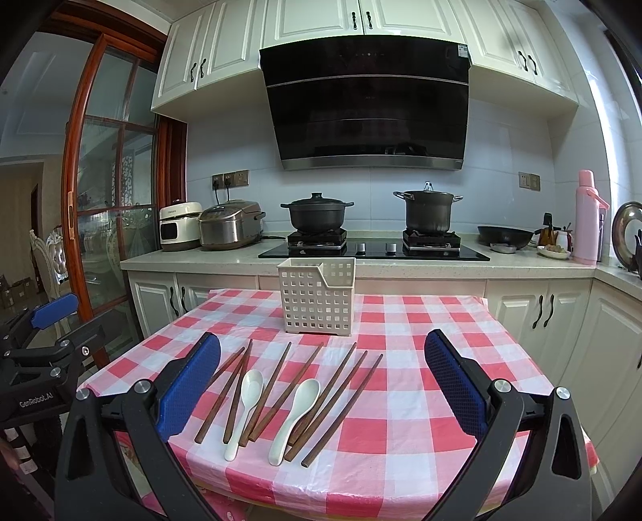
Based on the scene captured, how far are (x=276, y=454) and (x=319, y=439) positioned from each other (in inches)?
2.24

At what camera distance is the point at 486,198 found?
1102 mm

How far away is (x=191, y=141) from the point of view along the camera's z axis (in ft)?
4.385

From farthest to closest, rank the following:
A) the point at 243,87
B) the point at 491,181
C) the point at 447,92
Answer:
the point at 491,181
the point at 243,87
the point at 447,92

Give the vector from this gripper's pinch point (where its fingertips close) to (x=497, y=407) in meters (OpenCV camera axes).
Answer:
(0.054, 0.009, -0.075)

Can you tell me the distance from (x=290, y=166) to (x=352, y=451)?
1206mm

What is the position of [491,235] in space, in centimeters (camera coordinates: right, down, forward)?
(78.6, -13.7, 95.3)

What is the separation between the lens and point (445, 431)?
0.227 meters

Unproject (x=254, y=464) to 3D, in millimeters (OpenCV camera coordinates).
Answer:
(-75, 221, 201)

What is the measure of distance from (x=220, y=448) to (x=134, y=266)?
104.1 centimetres

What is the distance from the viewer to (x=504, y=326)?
0.679m

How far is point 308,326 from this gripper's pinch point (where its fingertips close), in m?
0.386

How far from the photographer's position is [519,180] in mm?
1024

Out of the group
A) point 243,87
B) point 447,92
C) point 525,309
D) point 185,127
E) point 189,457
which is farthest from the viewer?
point 185,127

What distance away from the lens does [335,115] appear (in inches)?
37.91

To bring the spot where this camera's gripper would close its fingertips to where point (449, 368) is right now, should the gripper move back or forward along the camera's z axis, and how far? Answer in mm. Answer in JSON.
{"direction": "back", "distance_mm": 46}

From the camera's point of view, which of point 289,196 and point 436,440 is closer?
point 436,440

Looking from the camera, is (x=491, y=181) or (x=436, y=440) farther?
(x=491, y=181)

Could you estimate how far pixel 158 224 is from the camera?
133.0 centimetres

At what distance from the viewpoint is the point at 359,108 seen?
923mm

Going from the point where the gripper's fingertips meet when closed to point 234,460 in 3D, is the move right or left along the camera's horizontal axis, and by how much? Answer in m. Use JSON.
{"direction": "left", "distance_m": 0.101}

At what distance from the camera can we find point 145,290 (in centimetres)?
93.8

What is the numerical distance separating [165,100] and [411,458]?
164.6 cm

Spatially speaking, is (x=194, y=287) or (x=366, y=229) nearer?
(x=194, y=287)

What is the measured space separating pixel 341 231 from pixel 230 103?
3.357 ft

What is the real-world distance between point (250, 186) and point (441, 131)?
105.9 centimetres

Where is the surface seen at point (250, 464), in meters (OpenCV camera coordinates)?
(-0.080, 0.221, 0.200)
